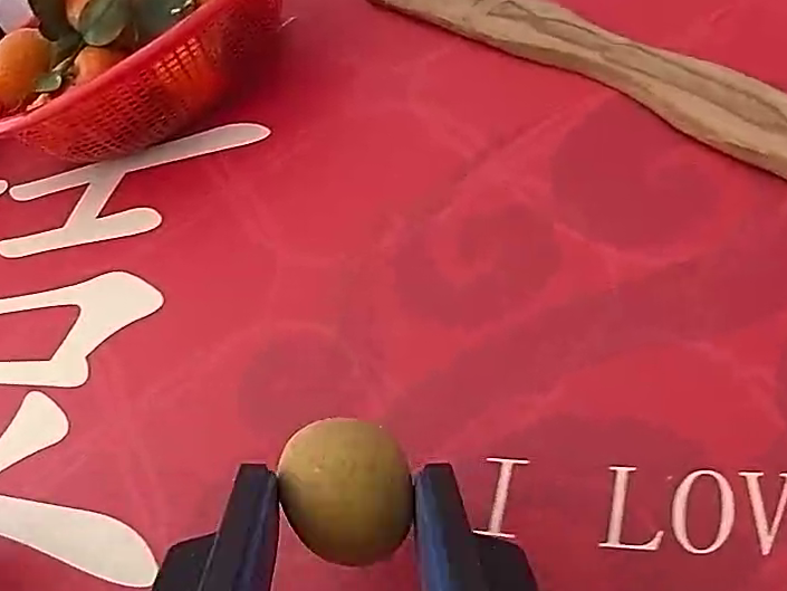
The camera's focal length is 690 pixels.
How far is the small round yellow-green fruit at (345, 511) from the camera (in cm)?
12.6
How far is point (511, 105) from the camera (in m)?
0.21
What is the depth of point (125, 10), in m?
0.24
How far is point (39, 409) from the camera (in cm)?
21.1
